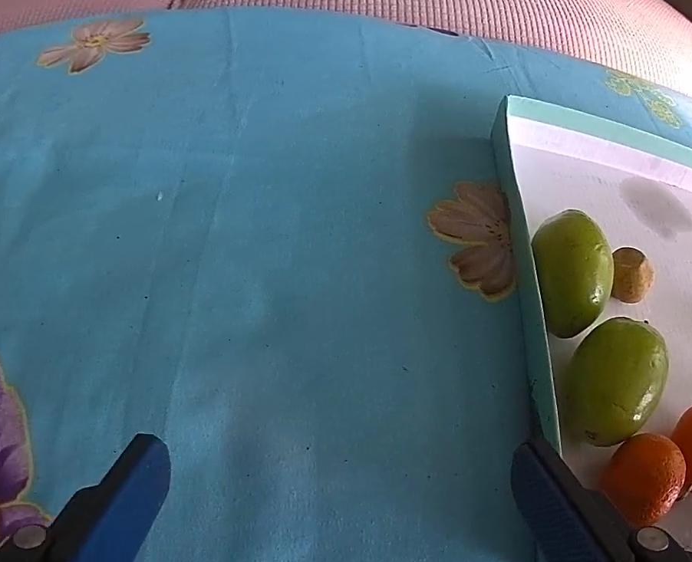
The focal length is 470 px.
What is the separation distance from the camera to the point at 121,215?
0.643ft

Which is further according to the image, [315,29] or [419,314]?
[315,29]

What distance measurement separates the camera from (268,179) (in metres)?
0.215

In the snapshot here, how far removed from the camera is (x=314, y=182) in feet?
0.712

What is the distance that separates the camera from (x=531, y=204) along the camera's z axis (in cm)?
22.3

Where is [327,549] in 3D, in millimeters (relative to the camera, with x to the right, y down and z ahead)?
(-6, 84, 130)

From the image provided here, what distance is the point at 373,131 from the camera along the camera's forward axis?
0.242 m

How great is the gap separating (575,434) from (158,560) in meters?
0.154

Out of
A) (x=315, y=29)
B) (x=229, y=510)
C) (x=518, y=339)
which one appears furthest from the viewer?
(x=315, y=29)

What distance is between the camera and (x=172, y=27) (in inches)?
11.45

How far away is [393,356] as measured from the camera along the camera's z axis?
6.74 inches

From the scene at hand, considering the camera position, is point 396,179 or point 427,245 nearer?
point 427,245

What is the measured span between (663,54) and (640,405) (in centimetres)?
47.2

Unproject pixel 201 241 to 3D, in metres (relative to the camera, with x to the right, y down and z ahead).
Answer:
(-0.061, -0.017, 0.192)

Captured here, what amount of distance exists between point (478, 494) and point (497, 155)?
0.550 ft

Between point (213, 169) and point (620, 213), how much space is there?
21.7 cm

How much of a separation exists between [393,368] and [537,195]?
0.414 feet

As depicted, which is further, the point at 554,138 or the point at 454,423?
the point at 554,138

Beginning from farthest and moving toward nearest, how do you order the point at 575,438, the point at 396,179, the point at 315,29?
1. the point at 315,29
2. the point at 396,179
3. the point at 575,438

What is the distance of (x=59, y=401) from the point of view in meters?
0.144

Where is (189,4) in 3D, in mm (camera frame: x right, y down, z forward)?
(-148, -268, 379)

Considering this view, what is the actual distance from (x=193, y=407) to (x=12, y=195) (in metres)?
0.157

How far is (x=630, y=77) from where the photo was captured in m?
0.333
